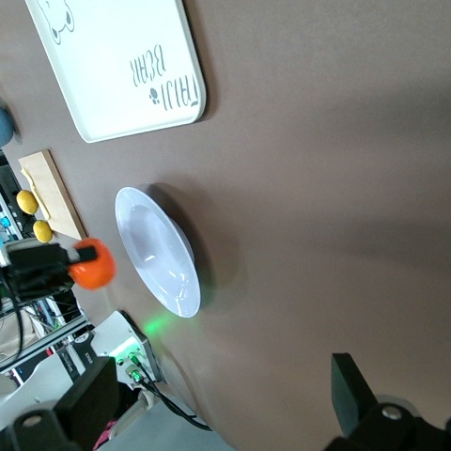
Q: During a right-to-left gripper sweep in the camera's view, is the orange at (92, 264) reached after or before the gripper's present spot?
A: after
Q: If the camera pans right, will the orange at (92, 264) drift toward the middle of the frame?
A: no
